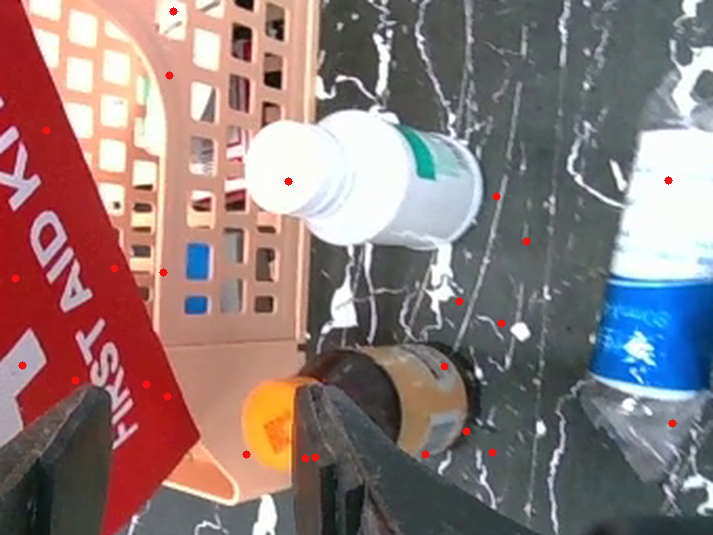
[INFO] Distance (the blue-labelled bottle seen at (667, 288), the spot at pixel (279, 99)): 17.5 centimeters
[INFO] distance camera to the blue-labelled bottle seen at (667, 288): 26.3 centimeters
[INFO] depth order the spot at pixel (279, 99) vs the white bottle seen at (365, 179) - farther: the spot at pixel (279, 99)
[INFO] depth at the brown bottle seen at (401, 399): 27.9 centimeters
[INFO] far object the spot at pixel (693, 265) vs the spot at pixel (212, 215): the spot at pixel (212, 215)
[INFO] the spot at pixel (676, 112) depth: 29.0 centimeters
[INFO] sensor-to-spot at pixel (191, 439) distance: 25.8 centimeters
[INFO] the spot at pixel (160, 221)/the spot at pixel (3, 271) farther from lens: the spot at pixel (160, 221)
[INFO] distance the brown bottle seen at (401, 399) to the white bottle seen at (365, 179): 7.4 centimeters
